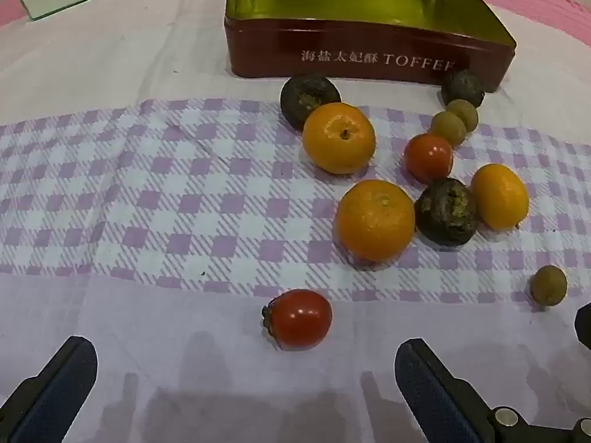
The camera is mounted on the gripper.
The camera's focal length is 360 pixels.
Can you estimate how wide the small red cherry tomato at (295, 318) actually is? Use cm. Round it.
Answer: 4
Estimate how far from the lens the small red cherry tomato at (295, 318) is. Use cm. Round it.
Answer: 18
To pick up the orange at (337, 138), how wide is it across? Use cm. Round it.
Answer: 5
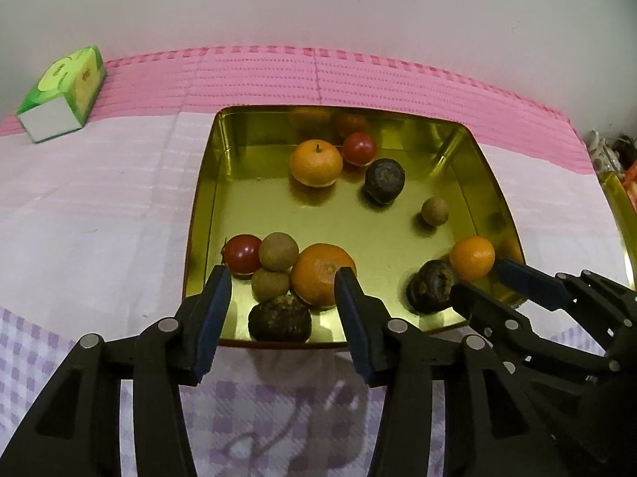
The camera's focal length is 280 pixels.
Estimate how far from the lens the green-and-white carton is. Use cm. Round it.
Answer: 23
